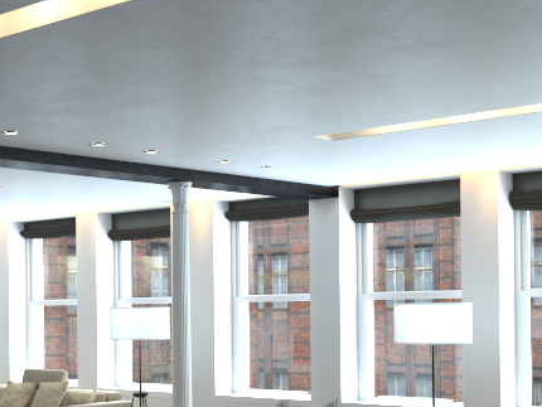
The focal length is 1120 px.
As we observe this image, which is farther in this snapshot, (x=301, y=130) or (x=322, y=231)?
(x=322, y=231)

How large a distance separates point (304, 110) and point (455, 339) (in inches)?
138

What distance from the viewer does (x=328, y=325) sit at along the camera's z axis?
40.3ft

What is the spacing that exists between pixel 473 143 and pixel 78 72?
4107mm

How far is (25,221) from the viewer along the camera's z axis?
51.7 feet

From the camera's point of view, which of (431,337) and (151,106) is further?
(431,337)

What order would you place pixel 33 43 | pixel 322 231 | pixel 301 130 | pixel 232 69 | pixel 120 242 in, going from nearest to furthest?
pixel 33 43, pixel 232 69, pixel 301 130, pixel 322 231, pixel 120 242

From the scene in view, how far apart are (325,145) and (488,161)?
2.00 m

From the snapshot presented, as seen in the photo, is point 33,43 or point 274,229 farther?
point 274,229

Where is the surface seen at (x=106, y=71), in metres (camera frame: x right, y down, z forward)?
(-0.90, -0.73, 6.15)

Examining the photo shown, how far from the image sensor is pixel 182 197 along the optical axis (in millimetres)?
10561

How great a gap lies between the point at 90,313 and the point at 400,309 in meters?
5.58

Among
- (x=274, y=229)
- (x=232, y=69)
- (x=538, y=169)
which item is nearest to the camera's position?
(x=232, y=69)

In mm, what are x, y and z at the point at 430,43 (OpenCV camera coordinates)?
(781, -788, 5805)

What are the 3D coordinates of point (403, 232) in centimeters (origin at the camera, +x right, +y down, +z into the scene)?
(141, 32, 1224)

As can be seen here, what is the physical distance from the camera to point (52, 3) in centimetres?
512

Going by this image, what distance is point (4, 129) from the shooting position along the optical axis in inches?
312

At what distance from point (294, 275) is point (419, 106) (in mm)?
5750

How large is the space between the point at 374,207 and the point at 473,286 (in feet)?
5.20

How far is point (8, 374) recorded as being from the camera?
1562 cm

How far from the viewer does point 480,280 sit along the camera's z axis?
11.2 meters

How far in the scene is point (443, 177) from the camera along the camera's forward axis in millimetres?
11591

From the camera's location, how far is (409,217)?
1209 cm
